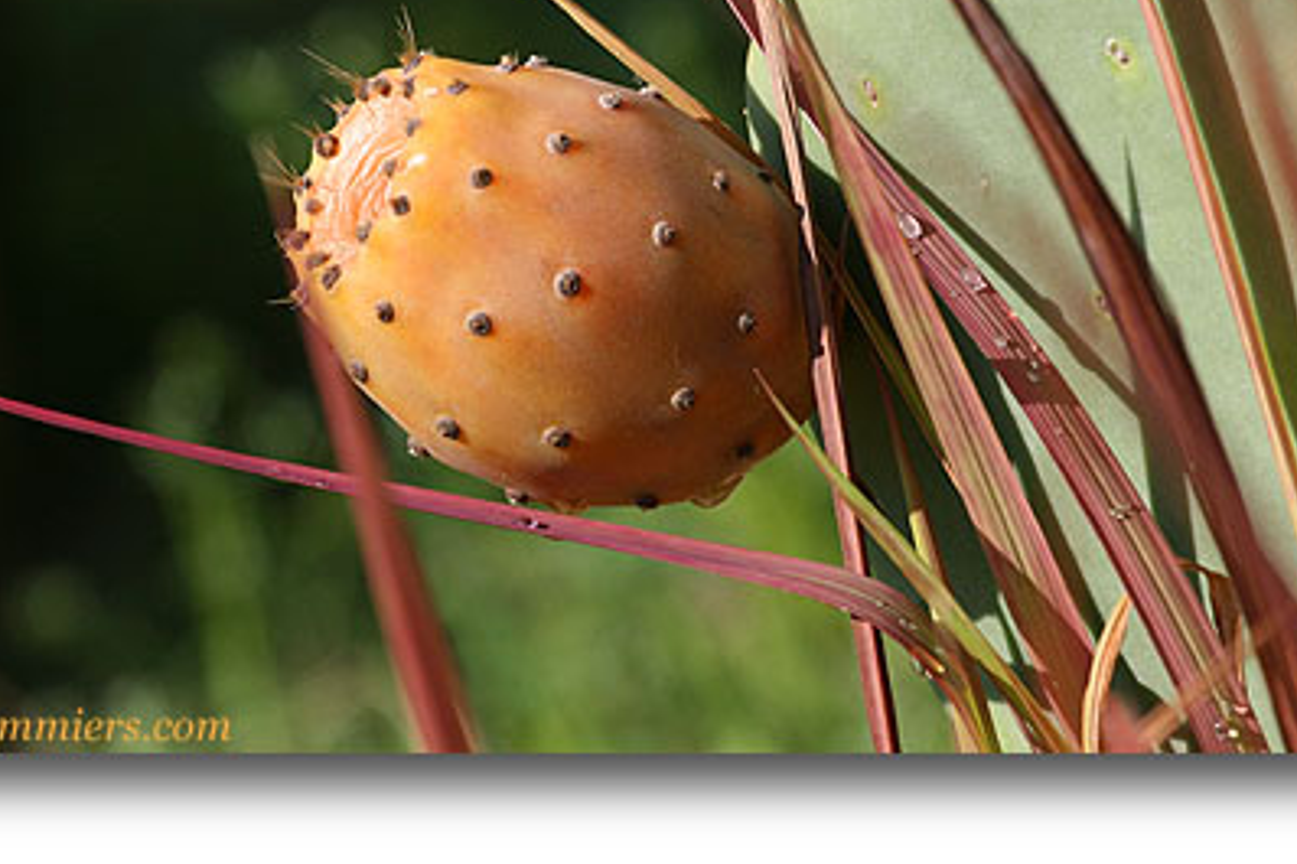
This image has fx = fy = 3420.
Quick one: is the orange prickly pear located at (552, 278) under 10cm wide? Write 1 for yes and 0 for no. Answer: 1
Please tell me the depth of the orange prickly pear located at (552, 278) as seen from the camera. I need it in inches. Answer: 15.2in
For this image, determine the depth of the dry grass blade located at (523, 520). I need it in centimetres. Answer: 40.1cm
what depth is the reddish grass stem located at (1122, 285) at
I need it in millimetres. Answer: 403mm
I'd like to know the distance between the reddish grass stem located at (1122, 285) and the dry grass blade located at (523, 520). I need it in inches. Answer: 3.0in
